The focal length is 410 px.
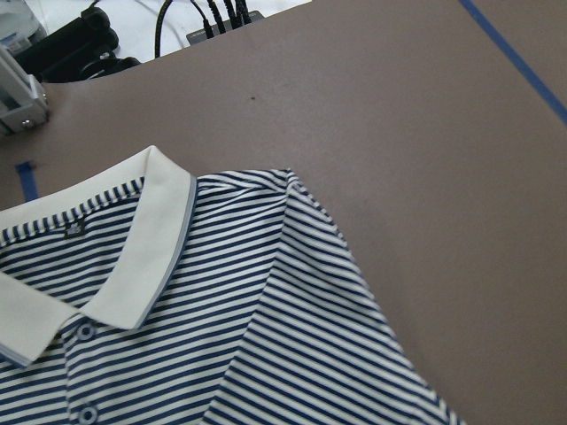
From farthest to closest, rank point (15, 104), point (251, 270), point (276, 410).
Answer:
point (15, 104), point (251, 270), point (276, 410)

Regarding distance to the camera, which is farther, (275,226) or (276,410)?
(275,226)

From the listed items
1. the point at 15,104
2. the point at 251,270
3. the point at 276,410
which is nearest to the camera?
the point at 276,410

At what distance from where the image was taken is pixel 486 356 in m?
0.254

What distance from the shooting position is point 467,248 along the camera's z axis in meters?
0.282

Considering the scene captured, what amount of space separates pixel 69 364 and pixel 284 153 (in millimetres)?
204

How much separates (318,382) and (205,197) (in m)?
0.147

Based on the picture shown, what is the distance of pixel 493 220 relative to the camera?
289 mm

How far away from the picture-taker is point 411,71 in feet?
1.130

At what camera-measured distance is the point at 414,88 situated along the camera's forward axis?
33.7 centimetres

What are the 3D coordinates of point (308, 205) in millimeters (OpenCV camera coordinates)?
(16, -4, 273)

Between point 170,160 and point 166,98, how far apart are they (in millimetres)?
74

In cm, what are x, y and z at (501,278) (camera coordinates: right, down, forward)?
(14.4, 4.5, 27.2)

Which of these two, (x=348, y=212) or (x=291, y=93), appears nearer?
(x=348, y=212)

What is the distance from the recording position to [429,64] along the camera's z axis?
34.7 cm

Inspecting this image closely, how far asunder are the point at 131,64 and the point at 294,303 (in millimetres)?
317

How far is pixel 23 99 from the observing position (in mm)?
305

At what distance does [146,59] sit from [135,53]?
19mm

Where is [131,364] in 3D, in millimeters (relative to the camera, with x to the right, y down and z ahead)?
(-95, 95, 255)

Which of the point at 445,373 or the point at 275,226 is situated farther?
the point at 275,226

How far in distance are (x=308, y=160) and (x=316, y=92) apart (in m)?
0.065

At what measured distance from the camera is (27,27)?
47.8cm

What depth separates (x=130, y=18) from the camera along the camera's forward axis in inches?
20.54
